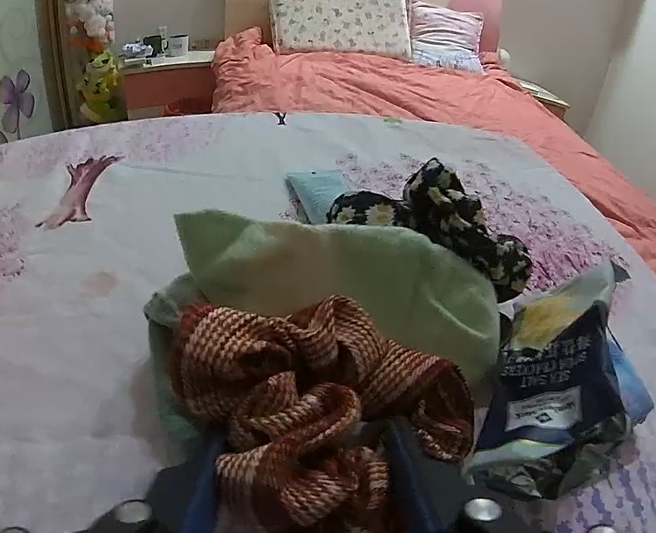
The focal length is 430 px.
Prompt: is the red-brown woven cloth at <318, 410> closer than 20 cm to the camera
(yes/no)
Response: yes

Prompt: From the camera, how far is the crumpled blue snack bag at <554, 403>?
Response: Its depth is about 12.4 cm.

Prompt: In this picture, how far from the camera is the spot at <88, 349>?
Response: It's about 15.7 cm away.

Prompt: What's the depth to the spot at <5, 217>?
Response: It's about 22.7 cm away.

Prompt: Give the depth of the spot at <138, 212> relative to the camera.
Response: I'd say 23.8 cm.

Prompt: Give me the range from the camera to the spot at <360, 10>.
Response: I'd say 175.3 cm.

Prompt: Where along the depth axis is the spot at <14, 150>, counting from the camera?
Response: The depth is 31.3 cm.

